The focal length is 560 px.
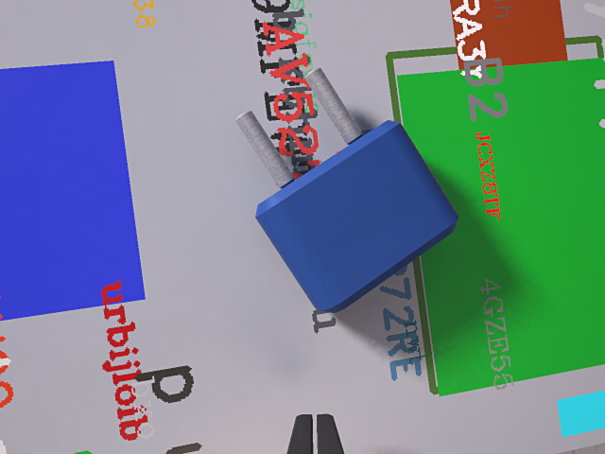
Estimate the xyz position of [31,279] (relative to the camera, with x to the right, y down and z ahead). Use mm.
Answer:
(-61, 12, 125)

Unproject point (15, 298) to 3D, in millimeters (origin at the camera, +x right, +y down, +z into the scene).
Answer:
(-64, 16, 125)

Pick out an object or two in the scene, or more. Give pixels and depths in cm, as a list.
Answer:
- book (200, 290): 13.2 cm
- plug (351, 206): 12.1 cm

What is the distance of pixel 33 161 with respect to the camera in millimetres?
126

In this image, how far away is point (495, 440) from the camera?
14.4 centimetres

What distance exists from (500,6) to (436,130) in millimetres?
38

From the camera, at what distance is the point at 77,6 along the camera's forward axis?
0.128m

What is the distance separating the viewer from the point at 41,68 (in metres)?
0.127

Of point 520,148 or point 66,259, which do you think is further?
point 520,148

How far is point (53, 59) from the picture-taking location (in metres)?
0.127

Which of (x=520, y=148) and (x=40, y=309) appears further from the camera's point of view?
(x=520, y=148)

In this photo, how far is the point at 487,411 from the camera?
0.143m

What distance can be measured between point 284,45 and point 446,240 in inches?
2.49

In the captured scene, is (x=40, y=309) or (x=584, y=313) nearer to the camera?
(x=40, y=309)

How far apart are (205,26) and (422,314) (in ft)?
0.289

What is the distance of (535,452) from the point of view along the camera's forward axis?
146 millimetres

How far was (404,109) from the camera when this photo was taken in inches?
5.57

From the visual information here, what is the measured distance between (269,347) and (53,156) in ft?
0.218
